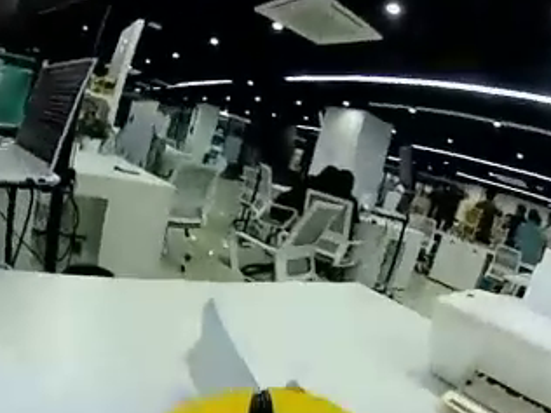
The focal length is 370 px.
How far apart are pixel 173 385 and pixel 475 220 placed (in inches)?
232.72

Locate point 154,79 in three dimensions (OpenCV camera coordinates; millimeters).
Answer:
(-1917, -2063, 5413)

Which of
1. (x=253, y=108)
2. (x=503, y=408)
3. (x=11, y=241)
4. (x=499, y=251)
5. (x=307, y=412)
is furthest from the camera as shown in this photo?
(x=253, y=108)

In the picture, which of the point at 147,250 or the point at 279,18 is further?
the point at 279,18

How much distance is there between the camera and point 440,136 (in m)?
5.839

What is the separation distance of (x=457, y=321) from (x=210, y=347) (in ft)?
1.265

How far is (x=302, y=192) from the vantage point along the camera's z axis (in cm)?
354.3

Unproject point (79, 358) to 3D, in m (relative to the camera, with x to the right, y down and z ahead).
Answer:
(-0.232, 0.178, 0.363)

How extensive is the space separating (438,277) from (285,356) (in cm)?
518.9

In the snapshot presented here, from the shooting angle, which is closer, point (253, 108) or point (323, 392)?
point (323, 392)

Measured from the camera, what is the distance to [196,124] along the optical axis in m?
5.220

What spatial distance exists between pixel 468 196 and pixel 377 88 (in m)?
2.307

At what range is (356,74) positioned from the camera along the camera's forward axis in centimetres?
471.4

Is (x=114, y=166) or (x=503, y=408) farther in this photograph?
(x=114, y=166)

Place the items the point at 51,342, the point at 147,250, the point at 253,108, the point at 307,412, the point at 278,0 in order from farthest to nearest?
the point at 253,108
the point at 278,0
the point at 147,250
the point at 51,342
the point at 307,412

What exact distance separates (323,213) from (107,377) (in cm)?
177.1

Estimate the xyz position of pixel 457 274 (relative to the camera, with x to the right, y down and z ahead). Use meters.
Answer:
(2.683, 0.965, 4.851)

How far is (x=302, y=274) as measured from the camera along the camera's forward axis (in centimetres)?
219.5

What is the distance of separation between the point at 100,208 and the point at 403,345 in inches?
69.59

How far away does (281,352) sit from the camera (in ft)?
1.747

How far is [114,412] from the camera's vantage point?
300 millimetres

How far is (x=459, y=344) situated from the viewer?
516 mm

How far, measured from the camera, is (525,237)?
4845mm
